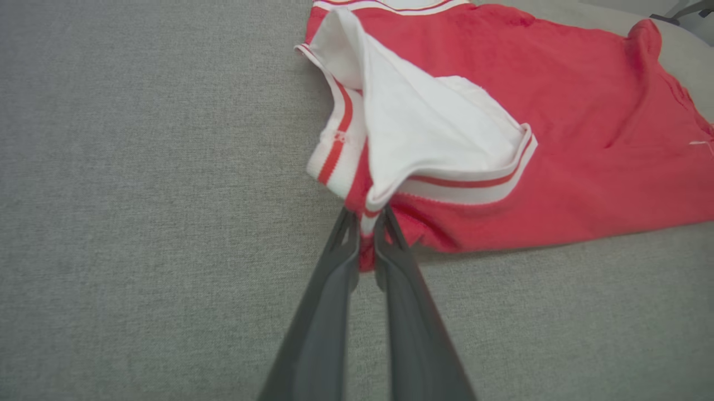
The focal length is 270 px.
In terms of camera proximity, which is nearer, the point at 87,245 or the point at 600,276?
the point at 87,245

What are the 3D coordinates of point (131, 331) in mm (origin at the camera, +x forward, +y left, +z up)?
(126, 107, -67)

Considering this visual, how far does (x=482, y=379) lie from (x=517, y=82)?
23.2 cm

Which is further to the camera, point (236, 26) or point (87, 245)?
point (236, 26)

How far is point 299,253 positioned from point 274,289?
23mm

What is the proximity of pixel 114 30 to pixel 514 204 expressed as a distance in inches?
12.48

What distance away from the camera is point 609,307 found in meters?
0.172

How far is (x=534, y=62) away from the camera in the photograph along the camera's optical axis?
25.1 cm

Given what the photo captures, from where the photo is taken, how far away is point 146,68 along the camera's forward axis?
0.184 metres

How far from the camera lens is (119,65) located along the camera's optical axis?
0.182 m

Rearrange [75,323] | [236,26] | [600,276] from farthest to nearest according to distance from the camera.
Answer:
[236,26], [600,276], [75,323]

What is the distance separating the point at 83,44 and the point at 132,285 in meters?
0.186

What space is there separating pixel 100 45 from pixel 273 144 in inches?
6.09

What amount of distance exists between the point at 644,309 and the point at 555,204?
9.3 cm

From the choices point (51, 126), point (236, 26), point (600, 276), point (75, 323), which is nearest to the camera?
point (75, 323)

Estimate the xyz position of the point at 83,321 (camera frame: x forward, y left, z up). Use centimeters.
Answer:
(12.3, 13.0, -6.2)

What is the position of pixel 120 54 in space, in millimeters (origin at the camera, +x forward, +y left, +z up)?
(186, 167, 98)

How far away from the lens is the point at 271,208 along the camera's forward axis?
157 mm

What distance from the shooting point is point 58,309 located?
0.123 metres

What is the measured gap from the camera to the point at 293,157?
0.172 metres

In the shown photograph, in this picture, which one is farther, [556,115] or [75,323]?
[556,115]

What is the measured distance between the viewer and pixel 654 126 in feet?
0.794

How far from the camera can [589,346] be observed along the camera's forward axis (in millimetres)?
161
